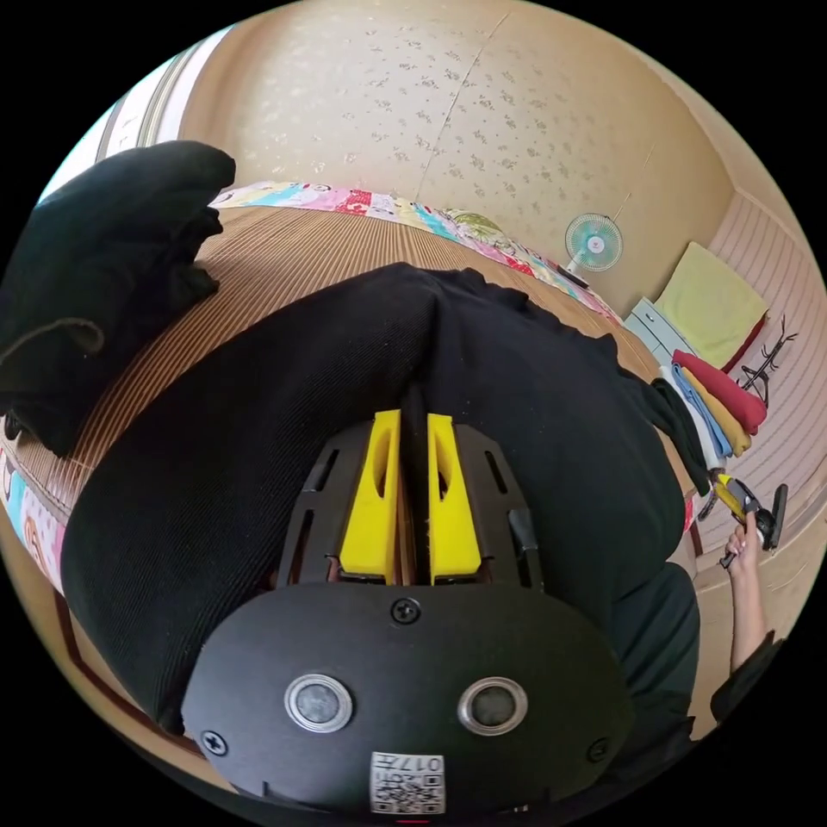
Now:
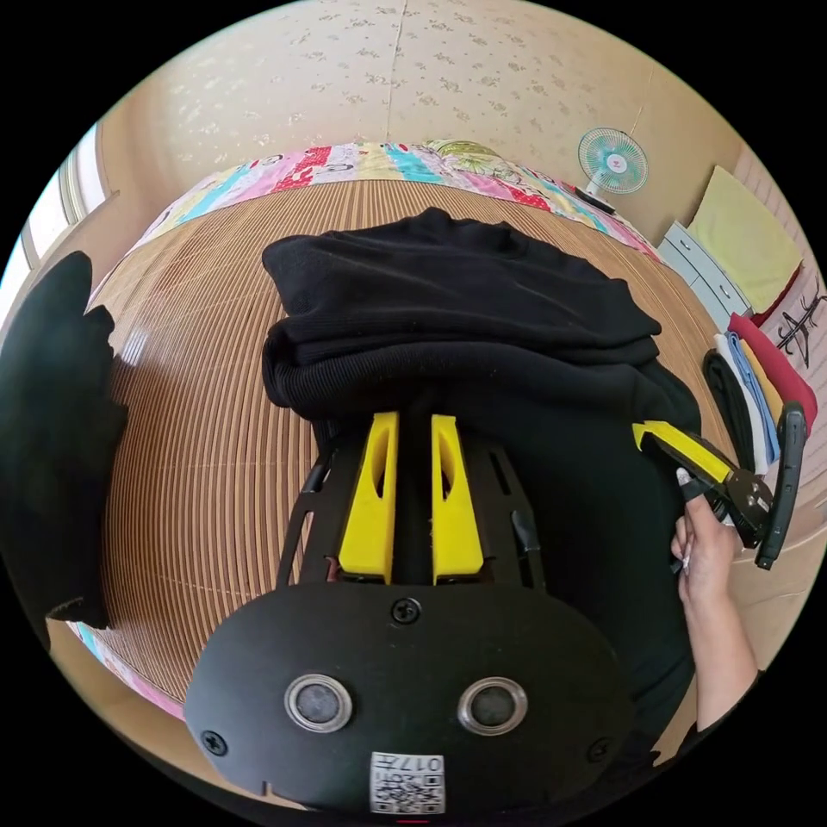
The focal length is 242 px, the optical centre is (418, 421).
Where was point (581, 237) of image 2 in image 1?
[558, 299]
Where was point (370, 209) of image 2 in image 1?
[413, 251]
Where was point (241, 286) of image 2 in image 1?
[333, 257]
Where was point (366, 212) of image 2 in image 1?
[410, 252]
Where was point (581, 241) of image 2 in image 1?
[558, 302]
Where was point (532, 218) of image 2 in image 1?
[523, 281]
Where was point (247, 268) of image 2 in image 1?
[334, 250]
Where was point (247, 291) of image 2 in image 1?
[339, 261]
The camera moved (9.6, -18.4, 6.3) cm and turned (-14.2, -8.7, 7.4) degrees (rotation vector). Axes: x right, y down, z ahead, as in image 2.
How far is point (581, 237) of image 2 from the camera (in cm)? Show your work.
In image 1: (558, 299)
Lens distortion: too large to triangulate
Depth by eye ≈ 49.7 cm
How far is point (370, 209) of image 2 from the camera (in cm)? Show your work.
In image 1: (413, 251)
Lens distortion: too large to triangulate
Depth by eye ≈ 36.9 cm
